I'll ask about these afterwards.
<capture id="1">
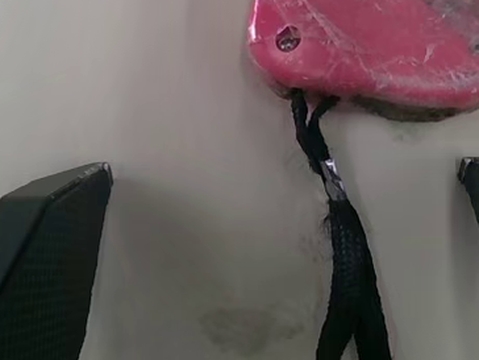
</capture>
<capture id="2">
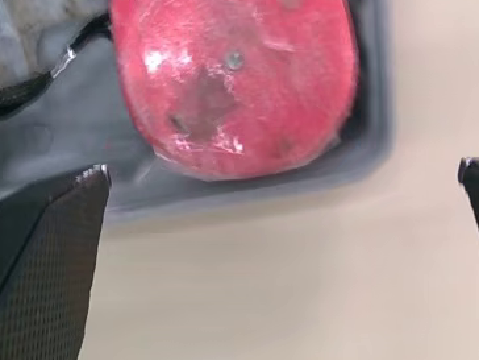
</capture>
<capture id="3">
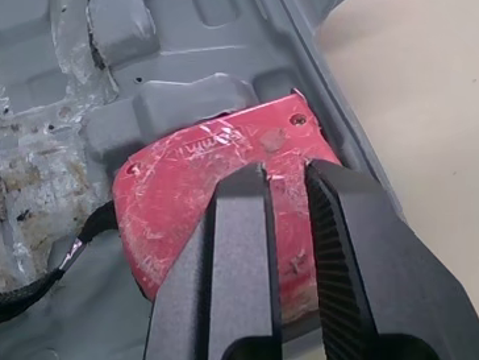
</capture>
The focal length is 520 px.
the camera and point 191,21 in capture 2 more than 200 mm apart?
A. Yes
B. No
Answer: B
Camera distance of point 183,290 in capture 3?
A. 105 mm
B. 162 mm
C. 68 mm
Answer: C
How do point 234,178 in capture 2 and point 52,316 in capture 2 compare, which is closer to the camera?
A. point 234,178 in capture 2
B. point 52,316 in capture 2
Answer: B
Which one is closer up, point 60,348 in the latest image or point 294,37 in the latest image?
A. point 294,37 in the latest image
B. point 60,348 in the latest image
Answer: B
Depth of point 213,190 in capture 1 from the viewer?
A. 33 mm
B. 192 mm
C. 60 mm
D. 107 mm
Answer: D
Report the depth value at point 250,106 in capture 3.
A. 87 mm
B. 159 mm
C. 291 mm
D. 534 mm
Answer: B
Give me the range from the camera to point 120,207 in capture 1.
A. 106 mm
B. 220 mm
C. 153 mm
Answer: A
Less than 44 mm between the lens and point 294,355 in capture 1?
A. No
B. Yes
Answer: A
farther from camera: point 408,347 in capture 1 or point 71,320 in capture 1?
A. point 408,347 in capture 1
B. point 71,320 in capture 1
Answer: A
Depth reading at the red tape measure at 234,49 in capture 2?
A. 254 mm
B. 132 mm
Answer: B
